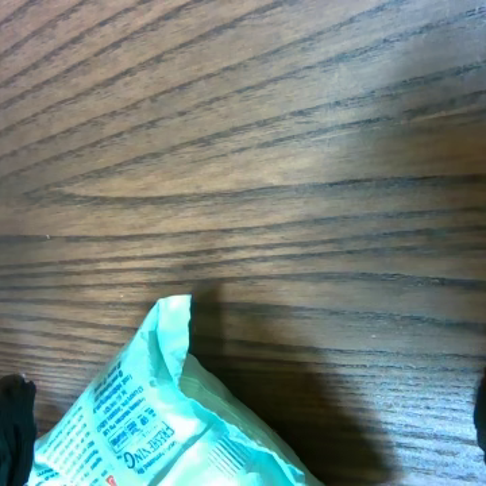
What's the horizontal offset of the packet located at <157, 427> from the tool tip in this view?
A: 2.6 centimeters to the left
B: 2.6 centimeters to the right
A
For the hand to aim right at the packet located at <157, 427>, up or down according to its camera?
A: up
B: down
B
